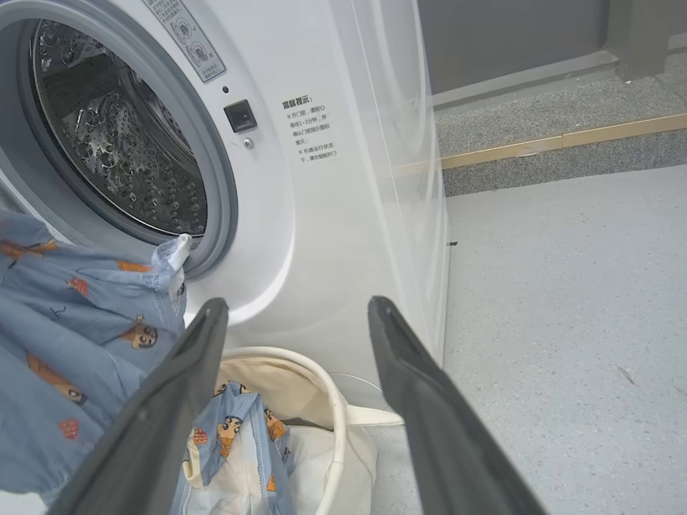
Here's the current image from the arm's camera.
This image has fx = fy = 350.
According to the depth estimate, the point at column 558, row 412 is 20.2 in from the camera.
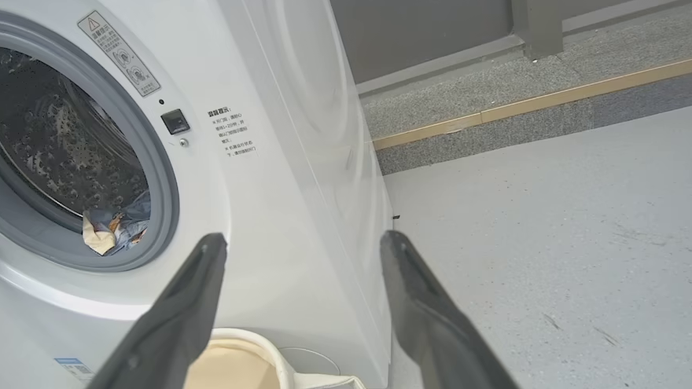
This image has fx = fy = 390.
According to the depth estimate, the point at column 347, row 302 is 18.6 in from the camera.
